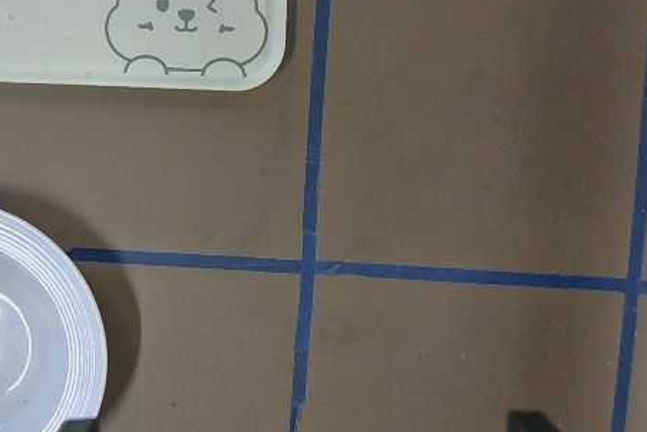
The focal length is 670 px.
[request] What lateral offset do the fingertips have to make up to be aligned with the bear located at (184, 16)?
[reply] Should be 2.4 inches to the left.
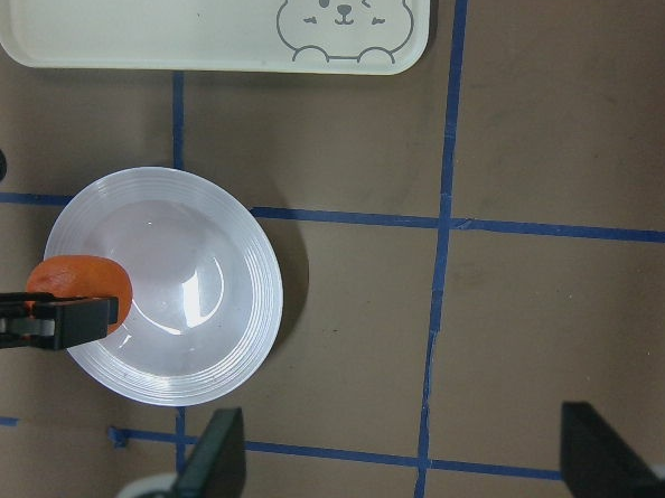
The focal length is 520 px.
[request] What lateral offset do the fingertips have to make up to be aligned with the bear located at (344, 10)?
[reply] Should be 1.1 inches to the left.
